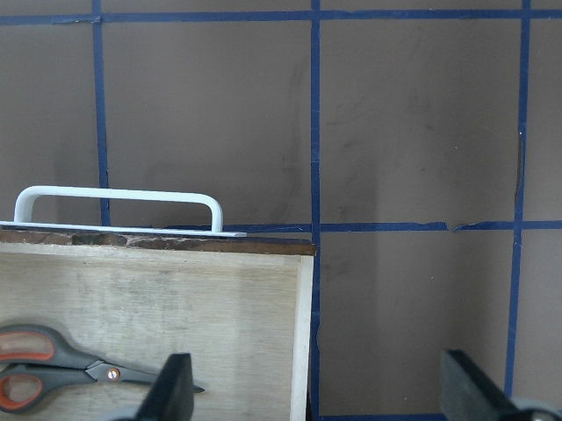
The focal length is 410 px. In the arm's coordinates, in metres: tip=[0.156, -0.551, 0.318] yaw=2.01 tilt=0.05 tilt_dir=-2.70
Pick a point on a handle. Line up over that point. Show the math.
Handle: at (32, 344)
Where the gripper would land: (298, 273)
Offset right in the picture ~ -0.227 m
Offset up in the picture ~ -0.060 m
Picture right, in the arm's axes = (cos(yaw), sin(yaw)) = (cos(2.01), sin(2.01)) = (-0.425, 0.905)
Picture up, in the arm's axes = (-sin(yaw), cos(yaw)) = (-0.905, -0.425)
Move = offset right * picture right + offset up * picture up = -0.227 * (-0.425, 0.905) + (-0.060) * (-0.905, -0.425) = (0.151, -0.180) m
Goal = tip + move = (0.156, -0.551) + (0.151, -0.180) = (0.307, -0.731) m
Distance to move = sqrt(0.151**2 + (-0.180)**2) = 0.235 m
Lined up already (within 0.02 m)? 0.235 >= 0.02, so no
